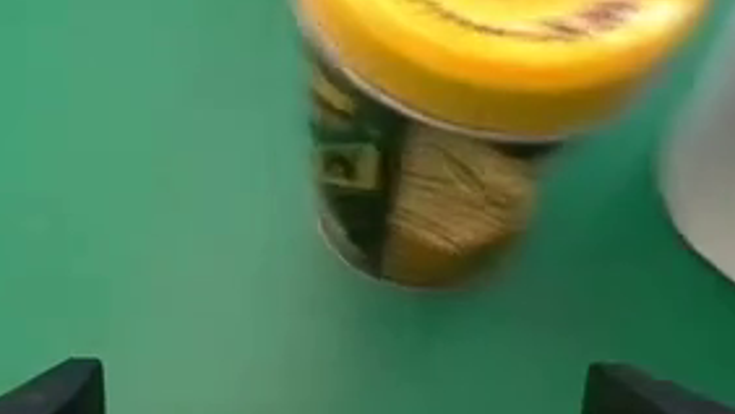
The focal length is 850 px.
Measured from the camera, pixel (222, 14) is 22.2 centimetres away.
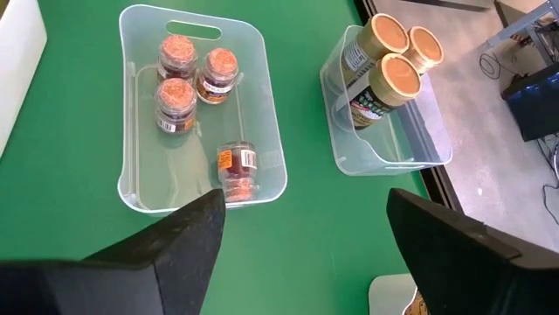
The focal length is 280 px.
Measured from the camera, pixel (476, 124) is 207.4 centimetres away.
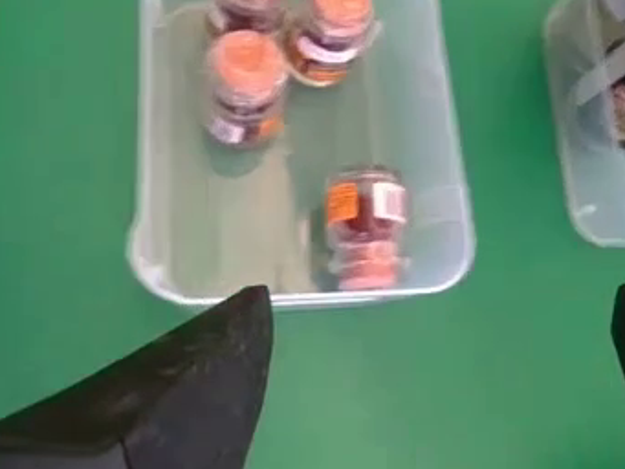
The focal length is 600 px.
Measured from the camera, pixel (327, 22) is 29.3 centimetres away.
